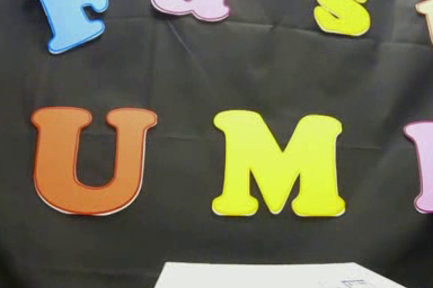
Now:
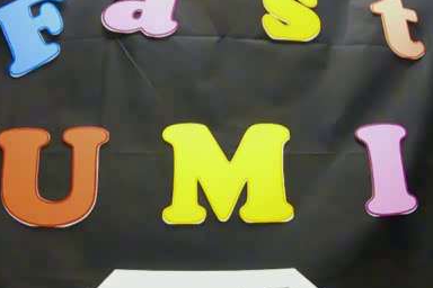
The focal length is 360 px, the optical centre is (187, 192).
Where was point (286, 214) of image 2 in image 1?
[338, 208]
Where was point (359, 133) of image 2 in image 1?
[407, 129]
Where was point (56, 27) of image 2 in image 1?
[101, 5]
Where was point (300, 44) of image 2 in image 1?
[350, 38]
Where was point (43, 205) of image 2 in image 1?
[81, 190]
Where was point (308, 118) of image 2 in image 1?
[358, 112]
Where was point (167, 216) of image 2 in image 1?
[217, 206]
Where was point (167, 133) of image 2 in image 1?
[218, 119]
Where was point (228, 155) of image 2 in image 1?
[281, 145]
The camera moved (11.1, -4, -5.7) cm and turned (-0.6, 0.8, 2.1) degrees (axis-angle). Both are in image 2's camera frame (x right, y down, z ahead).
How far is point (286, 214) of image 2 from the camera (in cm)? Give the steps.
Same point in image 1: (338, 208)
Lens distortion: too large to triangulate
Depth ≈ 90.7 cm
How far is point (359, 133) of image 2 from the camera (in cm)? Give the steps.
Same point in image 1: (407, 129)
Lens distortion: too large to triangulate
Depth ≈ 91.0 cm
